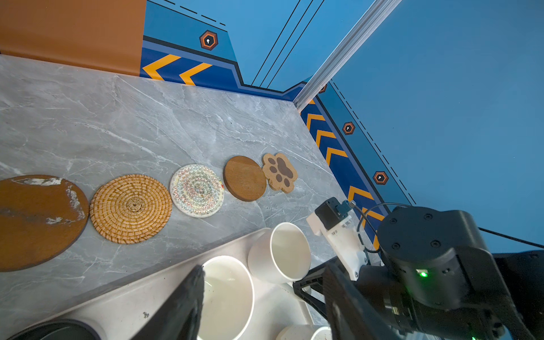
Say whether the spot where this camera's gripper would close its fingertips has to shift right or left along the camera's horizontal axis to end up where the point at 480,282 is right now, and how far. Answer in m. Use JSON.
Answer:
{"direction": "right", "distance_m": 0.162}

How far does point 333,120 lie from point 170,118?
57.9cm

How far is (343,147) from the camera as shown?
0.727 m

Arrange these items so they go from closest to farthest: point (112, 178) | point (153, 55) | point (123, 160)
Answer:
1. point (112, 178)
2. point (123, 160)
3. point (153, 55)

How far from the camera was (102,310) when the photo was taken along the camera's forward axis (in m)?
0.234

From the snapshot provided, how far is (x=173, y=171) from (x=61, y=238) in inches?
6.69

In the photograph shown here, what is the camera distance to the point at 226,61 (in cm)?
53.3

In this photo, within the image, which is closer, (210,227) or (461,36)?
(210,227)

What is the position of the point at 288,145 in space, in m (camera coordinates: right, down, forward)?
(0.076, -0.066, 0.625)

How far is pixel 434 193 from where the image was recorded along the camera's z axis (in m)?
0.552

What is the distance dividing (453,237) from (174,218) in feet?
1.166

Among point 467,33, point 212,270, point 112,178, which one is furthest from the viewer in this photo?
point 467,33

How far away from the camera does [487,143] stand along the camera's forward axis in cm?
47.4

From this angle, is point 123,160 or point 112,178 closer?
point 112,178

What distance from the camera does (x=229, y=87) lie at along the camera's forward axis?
2.009 ft

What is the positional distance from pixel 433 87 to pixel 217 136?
2.010ft

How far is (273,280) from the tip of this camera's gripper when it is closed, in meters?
0.233

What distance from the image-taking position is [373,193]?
26.21 inches

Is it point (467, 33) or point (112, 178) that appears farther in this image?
point (467, 33)

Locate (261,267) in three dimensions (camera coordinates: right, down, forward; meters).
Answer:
(-0.005, 0.151, 0.306)

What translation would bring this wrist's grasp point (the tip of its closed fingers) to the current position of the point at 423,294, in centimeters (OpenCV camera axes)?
(13.3, 4.9, 6.5)

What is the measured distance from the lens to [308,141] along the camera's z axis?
70.7cm

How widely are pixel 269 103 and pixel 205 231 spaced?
480mm

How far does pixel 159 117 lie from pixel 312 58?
538mm

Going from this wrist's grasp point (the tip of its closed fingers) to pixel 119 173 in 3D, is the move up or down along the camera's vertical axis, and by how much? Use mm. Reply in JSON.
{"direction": "up", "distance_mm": 40}

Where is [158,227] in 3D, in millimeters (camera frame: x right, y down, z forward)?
(-172, 92, 307)

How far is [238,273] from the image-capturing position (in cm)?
24.8
